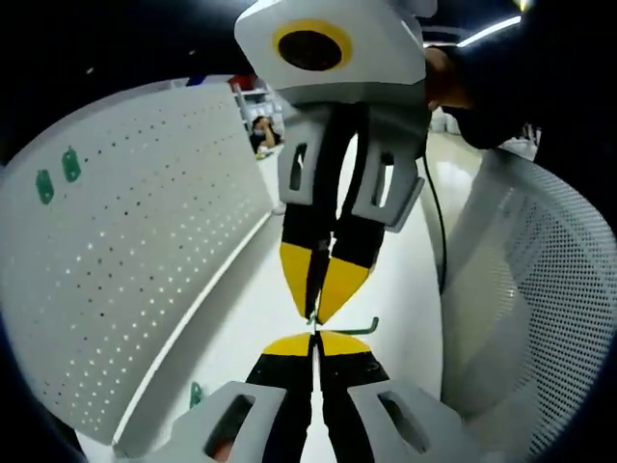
whether the surface at <162, 129> is farther from the viewer than the spare green hook at pixel <197, 393>
(yes/no)
=> Yes
Give an estimate of the distance between the spare green hook at pixel <197, 393> and the surface at <345, 351>. In cm, please.
=> 22.8
Depth reading at the surface at <378, 126>, in cm?
=> 8.4
What is the depth value of the surface at <427, 105>, in cm?
=> 6.8
What's the depth to the surface at <229, 101>, in cm?
=> 38.1
What's the spatial distance between the surface at <229, 101> and the surface at <427, 105>, in cm?
=> 47.4
